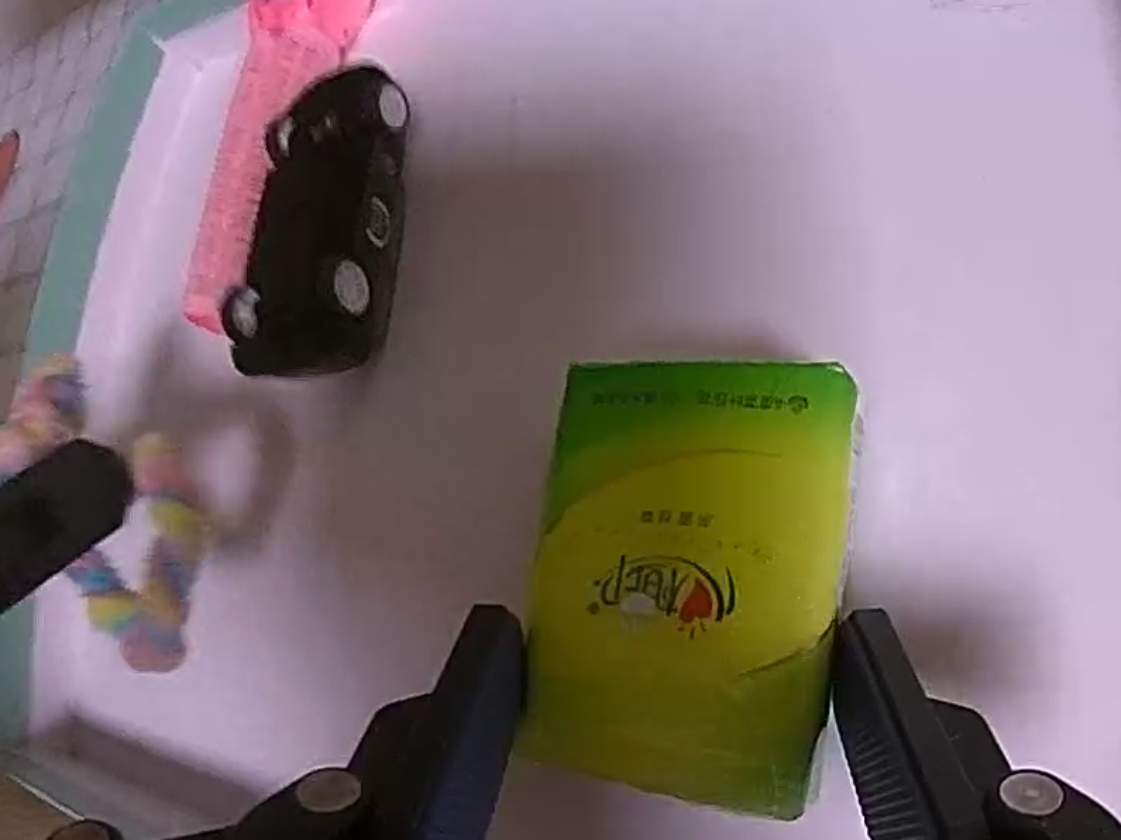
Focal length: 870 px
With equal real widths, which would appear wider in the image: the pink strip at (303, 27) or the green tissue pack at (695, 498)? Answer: the green tissue pack
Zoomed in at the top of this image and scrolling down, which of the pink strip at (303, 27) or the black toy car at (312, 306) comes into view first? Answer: the pink strip
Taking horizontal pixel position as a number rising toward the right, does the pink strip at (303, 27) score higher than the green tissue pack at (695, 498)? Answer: no
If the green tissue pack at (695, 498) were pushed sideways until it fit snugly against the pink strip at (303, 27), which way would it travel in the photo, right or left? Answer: left
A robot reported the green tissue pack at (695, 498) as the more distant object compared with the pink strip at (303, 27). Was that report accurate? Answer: no
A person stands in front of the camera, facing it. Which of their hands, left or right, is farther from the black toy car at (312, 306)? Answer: left
